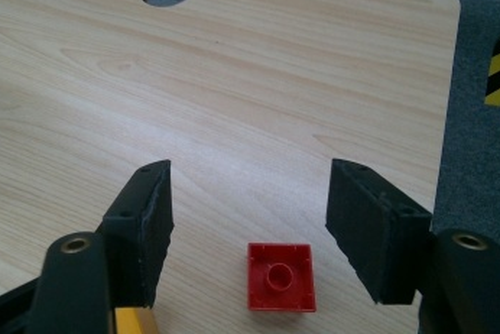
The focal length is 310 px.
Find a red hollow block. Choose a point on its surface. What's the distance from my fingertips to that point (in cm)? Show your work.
Where the fingertips would meet: pixel (248, 184), depth ~ 11.2 cm
Red hollow block: pixel (281, 269), depth ~ 15.5 cm
Forward = object depth - fingertip depth = 15.5 - 11.2 = 4.3 cm
Right of the fingertips ~ 2.0 cm
Down from the fingertips ~ 4.5 cm
Distance = sqrt(forward**2 + right**2 + down**2) = sqrt(4.3**2 + 2.0**2 + 4.5**2) = 6.5 cm
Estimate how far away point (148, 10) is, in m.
0.277
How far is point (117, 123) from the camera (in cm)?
22.4
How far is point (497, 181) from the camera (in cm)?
86.0
